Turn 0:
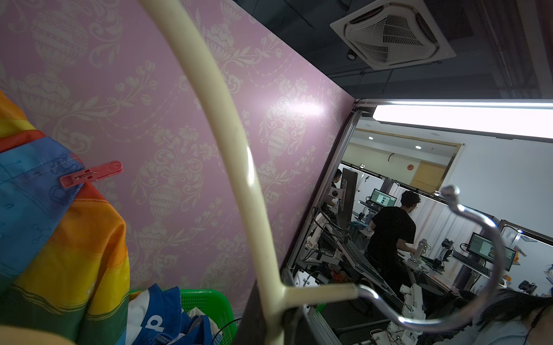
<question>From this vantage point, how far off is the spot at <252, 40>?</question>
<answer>0.554 m</answer>
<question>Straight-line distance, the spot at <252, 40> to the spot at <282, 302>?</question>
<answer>0.625 m</answer>
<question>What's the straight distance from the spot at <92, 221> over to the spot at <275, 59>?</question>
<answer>0.571 m</answer>
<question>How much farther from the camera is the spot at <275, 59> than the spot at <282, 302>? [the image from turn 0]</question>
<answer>0.527 m</answer>
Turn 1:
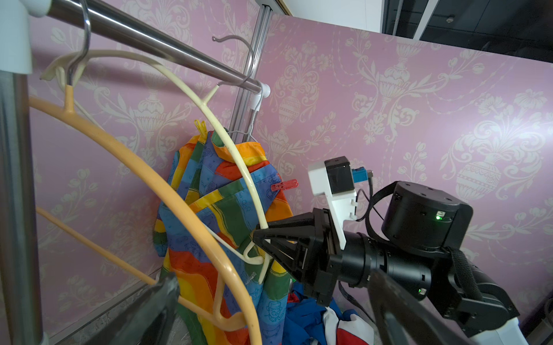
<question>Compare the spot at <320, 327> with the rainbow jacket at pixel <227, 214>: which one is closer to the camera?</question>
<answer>The rainbow jacket at pixel <227, 214></answer>
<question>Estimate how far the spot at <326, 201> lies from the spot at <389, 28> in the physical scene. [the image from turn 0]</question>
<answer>2.039 m</answer>
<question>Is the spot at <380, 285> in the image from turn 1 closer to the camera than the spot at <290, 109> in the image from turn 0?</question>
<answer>Yes</answer>
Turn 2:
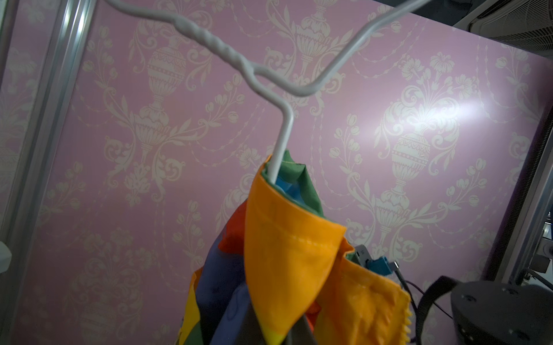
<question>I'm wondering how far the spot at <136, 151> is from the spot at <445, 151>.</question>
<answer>0.674 m</answer>
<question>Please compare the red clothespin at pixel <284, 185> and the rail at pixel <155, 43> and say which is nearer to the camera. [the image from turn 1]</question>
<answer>The rail</answer>
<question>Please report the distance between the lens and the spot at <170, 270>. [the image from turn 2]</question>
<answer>0.436 m</answer>
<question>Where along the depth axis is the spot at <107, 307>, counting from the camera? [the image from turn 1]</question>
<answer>0.576 m</answer>
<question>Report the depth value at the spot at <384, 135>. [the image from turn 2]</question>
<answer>0.421 m</answer>
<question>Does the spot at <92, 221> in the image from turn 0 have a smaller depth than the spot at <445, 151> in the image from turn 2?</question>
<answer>Yes</answer>
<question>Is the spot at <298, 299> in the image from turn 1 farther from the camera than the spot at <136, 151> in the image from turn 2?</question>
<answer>Yes</answer>
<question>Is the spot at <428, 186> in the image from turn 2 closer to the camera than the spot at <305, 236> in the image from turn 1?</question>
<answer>No</answer>
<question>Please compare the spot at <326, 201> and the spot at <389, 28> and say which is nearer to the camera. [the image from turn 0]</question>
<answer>The spot at <326, 201></answer>
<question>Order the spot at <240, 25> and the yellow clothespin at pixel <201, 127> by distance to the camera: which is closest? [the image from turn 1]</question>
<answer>The yellow clothespin at pixel <201, 127></answer>
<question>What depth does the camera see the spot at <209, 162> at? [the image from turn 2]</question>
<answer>0.426 m</answer>
